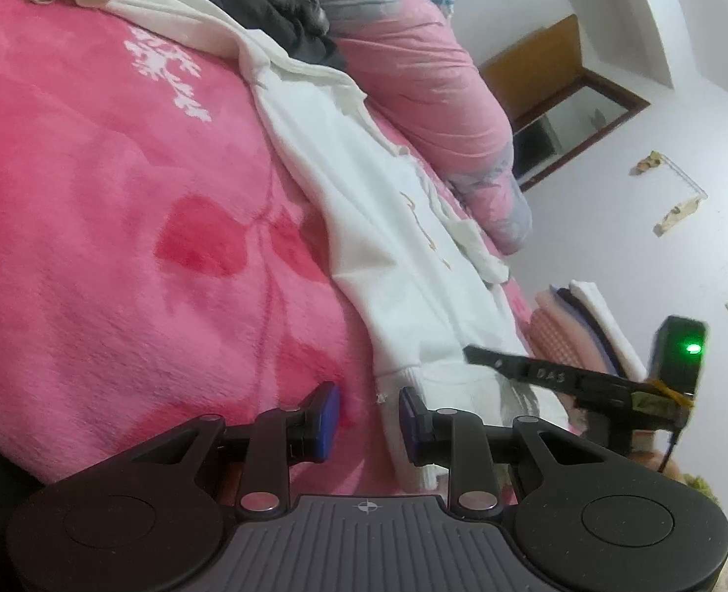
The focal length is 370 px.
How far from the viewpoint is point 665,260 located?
136.9 cm

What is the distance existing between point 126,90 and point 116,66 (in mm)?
27

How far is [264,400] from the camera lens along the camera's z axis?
114mm

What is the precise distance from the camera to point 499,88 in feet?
7.323

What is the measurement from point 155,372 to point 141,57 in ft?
0.671

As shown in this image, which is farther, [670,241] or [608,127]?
[608,127]

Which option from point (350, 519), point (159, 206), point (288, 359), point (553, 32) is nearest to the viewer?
point (350, 519)

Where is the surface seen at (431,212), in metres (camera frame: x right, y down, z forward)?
(0.113, -0.141, 0.603)

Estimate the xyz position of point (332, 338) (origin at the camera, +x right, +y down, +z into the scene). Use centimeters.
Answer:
(-1.3, 1.8, 15.8)

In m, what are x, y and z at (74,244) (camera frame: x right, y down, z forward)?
(-0.077, -0.015, 0.076)

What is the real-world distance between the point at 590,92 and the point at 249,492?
11.222 feet

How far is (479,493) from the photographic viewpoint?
0.062 m

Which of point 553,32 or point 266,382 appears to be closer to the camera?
point 266,382

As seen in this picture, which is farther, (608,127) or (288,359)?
(608,127)

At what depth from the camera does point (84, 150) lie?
9.1 centimetres

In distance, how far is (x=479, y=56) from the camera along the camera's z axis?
2115mm

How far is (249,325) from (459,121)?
0.838 meters

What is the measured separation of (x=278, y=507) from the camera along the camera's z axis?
60 mm

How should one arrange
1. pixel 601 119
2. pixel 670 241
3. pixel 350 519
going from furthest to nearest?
pixel 601 119, pixel 670 241, pixel 350 519

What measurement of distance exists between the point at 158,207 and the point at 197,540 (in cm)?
10.2

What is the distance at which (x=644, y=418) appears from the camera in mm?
179

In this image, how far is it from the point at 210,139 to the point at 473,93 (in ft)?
2.528

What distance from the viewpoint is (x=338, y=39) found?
58.9 cm
